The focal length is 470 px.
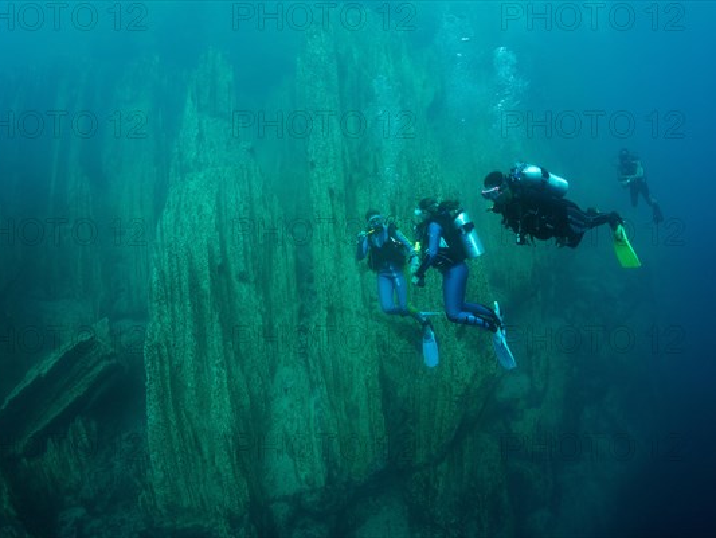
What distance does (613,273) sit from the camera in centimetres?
2135

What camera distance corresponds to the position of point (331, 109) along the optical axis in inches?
469

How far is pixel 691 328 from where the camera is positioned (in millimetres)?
25667

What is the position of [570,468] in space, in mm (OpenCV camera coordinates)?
(7283, 6845, 15921)

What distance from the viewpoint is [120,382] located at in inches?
446

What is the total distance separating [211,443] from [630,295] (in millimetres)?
18872

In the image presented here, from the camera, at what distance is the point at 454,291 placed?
702 centimetres

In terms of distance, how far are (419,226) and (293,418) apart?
606 centimetres

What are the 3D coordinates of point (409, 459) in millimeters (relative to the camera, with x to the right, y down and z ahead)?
(1216, 4524, 11094)

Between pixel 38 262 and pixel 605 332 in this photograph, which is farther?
pixel 605 332

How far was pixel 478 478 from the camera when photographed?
1167cm

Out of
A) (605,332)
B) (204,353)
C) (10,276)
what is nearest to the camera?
(204,353)

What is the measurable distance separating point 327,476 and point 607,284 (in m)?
15.5

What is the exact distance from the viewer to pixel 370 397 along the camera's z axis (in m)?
10.6

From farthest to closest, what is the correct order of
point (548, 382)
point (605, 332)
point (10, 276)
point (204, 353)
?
point (605, 332) > point (548, 382) > point (10, 276) > point (204, 353)

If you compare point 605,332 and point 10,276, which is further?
point 605,332

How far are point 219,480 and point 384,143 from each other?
8.75m

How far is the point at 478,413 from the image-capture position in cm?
1145

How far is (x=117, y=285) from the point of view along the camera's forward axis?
13262 mm

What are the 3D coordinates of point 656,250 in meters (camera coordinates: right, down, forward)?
(17.80, -1.08, 27.63)

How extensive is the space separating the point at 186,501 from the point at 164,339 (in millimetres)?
3495

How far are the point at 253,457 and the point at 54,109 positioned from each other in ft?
38.9

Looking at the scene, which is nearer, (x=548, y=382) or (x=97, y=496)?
(x=97, y=496)
